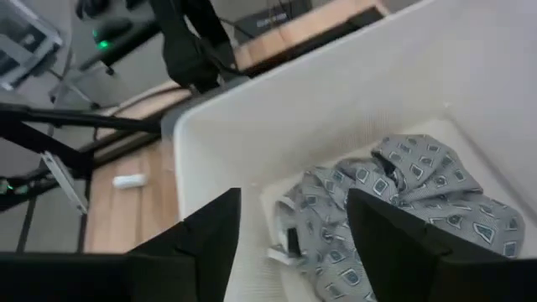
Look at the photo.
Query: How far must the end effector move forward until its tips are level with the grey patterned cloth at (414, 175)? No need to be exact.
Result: Looks like 7 inches.
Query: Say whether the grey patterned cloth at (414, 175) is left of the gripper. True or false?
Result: False.
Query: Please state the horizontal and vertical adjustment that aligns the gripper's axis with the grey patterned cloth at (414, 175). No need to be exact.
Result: The gripper should go 6 inches to the right and 3 inches down.
